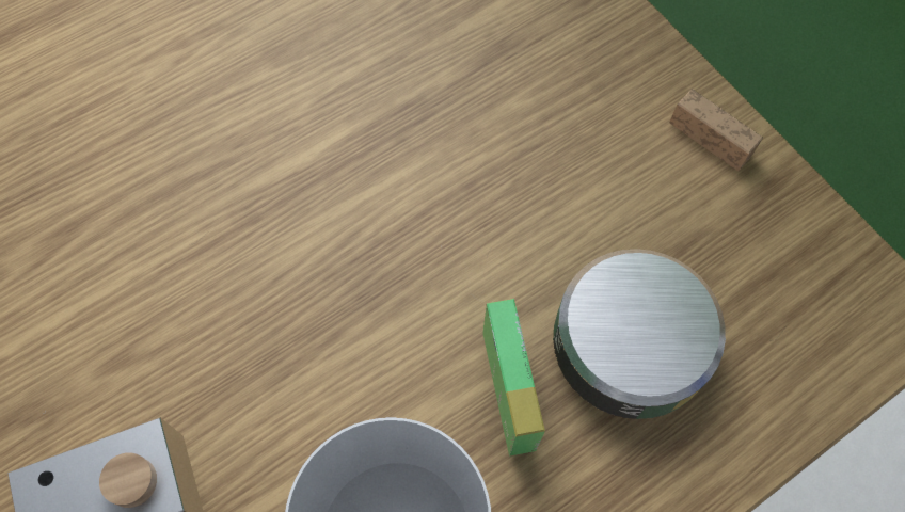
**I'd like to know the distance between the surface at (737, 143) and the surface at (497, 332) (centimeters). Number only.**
19.0

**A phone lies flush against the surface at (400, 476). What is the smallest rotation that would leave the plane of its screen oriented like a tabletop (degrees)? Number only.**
0

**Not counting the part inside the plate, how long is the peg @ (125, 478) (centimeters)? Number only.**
0.9

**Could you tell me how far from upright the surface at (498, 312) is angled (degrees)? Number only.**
90

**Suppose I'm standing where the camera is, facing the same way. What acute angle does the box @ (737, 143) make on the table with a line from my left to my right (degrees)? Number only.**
42

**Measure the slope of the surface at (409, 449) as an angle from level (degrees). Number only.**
82

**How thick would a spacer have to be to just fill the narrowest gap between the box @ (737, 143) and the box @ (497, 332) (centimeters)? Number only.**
16.6

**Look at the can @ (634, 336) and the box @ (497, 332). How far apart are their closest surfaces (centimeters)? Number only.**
2.1

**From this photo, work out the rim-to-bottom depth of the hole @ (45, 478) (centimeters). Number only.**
1.4

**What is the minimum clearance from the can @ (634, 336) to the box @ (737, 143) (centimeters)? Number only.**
8.7

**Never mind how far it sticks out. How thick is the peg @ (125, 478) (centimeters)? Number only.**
2.3

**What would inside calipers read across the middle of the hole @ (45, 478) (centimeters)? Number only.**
0.7

